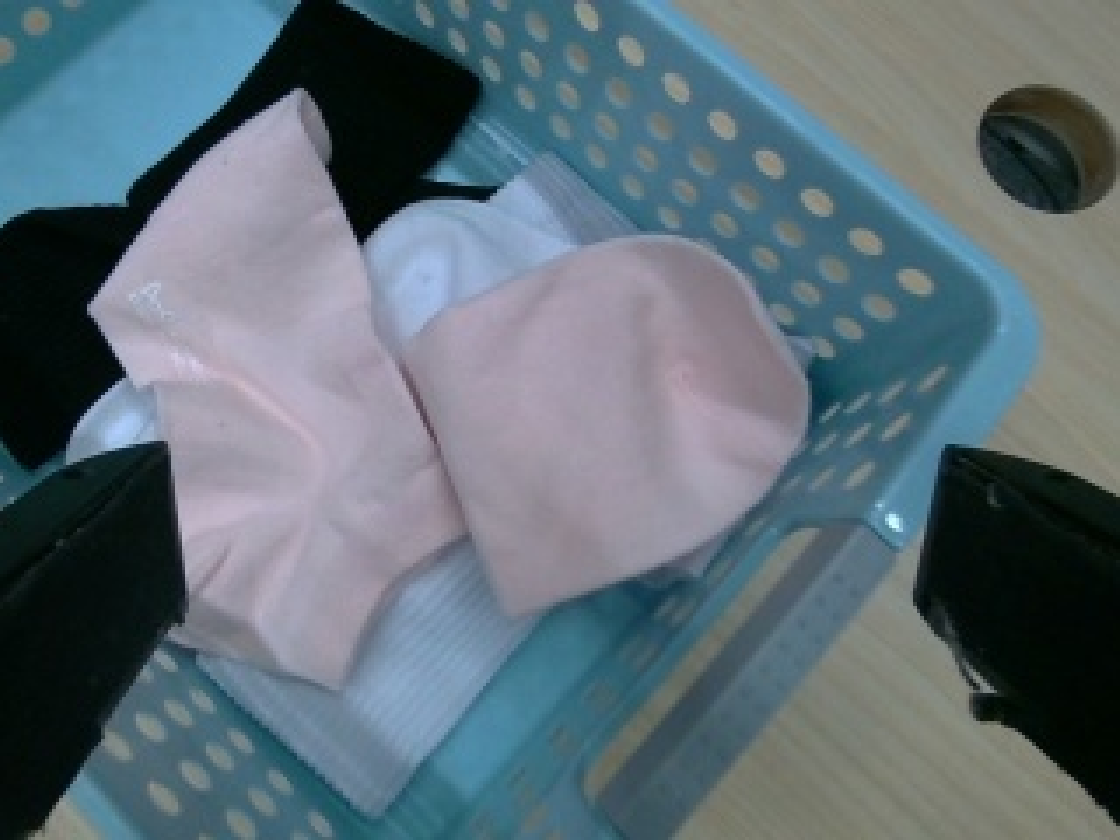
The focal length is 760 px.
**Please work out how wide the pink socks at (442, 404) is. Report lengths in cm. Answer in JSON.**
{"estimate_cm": 9.2}

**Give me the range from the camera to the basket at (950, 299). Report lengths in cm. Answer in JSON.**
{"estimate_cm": 17.5}

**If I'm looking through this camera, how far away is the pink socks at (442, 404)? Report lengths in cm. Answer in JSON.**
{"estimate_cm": 20.4}

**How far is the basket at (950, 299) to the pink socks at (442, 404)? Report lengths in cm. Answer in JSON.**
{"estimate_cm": 12.5}

